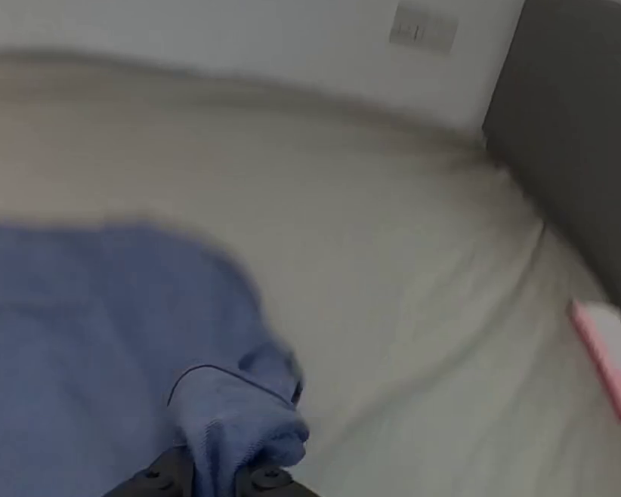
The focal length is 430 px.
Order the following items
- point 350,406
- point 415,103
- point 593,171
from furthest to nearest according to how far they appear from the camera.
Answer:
1. point 415,103
2. point 593,171
3. point 350,406

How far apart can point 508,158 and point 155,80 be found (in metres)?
0.896

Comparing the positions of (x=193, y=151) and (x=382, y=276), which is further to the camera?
(x=193, y=151)

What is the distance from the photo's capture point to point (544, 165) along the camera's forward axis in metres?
0.892

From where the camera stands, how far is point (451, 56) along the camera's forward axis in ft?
3.589

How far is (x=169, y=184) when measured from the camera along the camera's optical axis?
0.581 metres

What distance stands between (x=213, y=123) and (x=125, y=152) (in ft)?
0.698

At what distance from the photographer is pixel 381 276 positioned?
1.763ft

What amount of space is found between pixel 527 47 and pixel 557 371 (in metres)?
0.855

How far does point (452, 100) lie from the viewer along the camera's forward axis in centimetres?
117.1

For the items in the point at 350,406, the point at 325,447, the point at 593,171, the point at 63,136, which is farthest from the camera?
the point at 593,171

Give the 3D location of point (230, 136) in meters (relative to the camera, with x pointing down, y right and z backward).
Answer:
(-0.207, -0.141, -0.759)

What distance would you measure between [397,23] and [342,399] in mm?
1006

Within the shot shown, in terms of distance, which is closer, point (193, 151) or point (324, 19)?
point (193, 151)

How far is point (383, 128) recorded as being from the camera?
39.46 inches

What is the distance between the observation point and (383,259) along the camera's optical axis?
0.566 meters

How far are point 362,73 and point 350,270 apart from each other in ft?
2.549

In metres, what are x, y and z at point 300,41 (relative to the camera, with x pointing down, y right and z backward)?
(-0.542, -0.008, -1.049)

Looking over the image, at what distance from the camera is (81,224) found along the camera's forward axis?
45.9 centimetres

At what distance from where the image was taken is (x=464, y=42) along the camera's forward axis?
3.507 ft

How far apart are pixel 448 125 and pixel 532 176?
0.348 meters

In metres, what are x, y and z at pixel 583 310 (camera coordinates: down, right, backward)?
(0.091, 0.450, -0.615)
